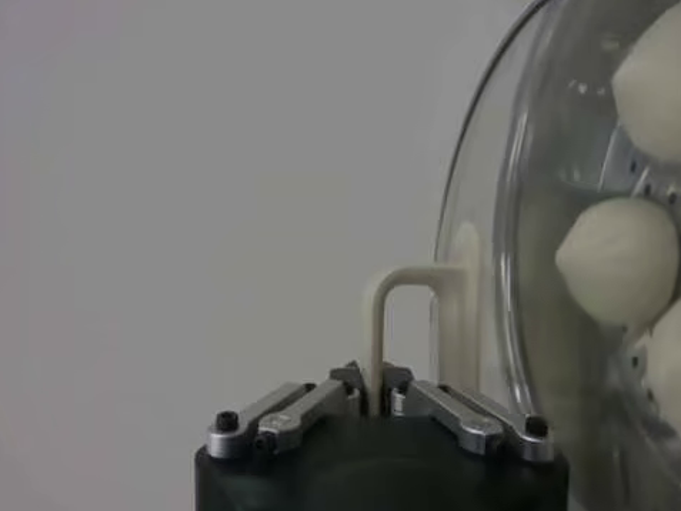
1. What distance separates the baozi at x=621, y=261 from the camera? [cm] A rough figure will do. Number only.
24
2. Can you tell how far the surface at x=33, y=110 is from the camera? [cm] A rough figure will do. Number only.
53
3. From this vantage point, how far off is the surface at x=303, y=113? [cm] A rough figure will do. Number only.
55
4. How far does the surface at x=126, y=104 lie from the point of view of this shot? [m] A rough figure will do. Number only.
0.53
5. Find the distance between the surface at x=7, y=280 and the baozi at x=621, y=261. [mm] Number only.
583
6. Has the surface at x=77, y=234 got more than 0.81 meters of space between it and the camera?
No.
